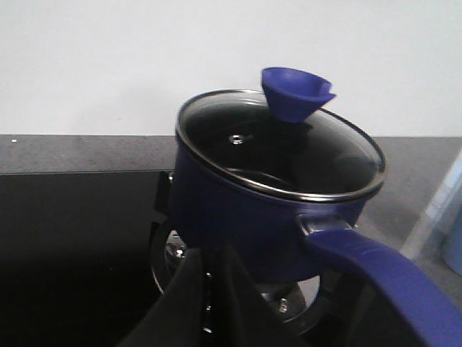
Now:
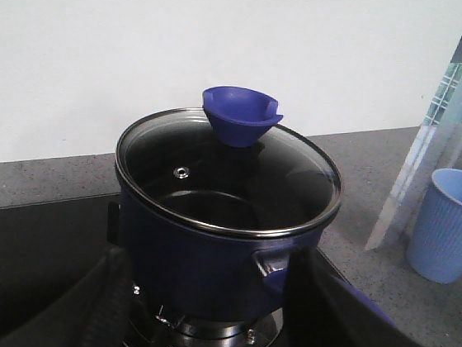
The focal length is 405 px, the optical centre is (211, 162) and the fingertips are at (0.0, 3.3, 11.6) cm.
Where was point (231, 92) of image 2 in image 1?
[287, 72]
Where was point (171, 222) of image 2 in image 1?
[223, 180]
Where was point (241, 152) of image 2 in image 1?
[291, 128]
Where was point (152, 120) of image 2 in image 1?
[210, 96]
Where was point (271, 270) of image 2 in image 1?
[312, 230]
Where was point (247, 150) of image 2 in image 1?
[297, 127]
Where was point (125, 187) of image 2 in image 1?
[185, 149]
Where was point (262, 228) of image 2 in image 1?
[307, 192]
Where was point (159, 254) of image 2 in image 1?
[209, 210]
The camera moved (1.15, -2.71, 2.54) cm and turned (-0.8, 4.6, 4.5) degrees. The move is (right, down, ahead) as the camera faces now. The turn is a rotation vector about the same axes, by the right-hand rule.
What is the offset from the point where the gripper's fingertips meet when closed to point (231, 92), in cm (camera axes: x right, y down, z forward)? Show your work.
In image 1: (287, 72)
Lens distortion: small
Without the rotation = (287, 72) rotated by (0.8, -4.6, -4.5) degrees = (247, 63)
Disparity in y = 63 − 92 = -29 px
Pixels from centre = 63 − 162 = -99 px
Depth = (focal length × move down − pixels from centre × move ahead) ÷ disparity = (405 × (-2.71) − (-99) × 2.54) ÷ (-29) = (-1097.55 − (-251.46)) ÷ (-29) = -846.09 ÷ (-29) = 29.2 cm
Right of the camera = (x − centre x) × depth ÷ focal length = (231 − 211) × 29.2 ÷ 405 = 1.4 cm
Down from the camera = (y − centre y) × depth ÷ focal length = (92 − 162) × 29.2 ÷ 405 = -5.0 cm
Offset = (right, down, depth) − fingertips = (1.4, -5.0, 29.2) − (0.0, 3.3, 11.6) = (1.4, -8.3, 17.6) cm
Between the fingers? no
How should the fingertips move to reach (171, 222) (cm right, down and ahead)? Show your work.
In image 1: (223, 180)
Lens distortion: small
Without the rotation = (223, 180) rotated by (0.8, -4.6, -4.5) degrees = (192, 175)
Disparity in y = 175 − 222 = -47 px
Pixels from centre = 175 − 162 = 13 px
Depth = (focal length × move down − pixels from centre × move ahead) ÷ disparity = (405 × (-2.71) − 13 × 2.54) ÷ (-47) = (-1097.55 − 33.02) ÷ (-47) = -1130.57 ÷ (-47) = 24.1 cm
Right of the camera = (x − centre x) × depth ÷ focal length = (171 − 211) × 24.1 ÷ 405 = -2.4 cm
Down from the camera = (y − centre y) × depth ÷ focal length = (222 − 162) × 24.1 ÷ 405 = 3.6 cm
Offset = (right, down, depth) − fingertips = (-2.4, 3.6, 24.1) − (0.0, 3.3, 11.6) = (-2.4, 0.3, 12.5) cm
Between the fingers? no
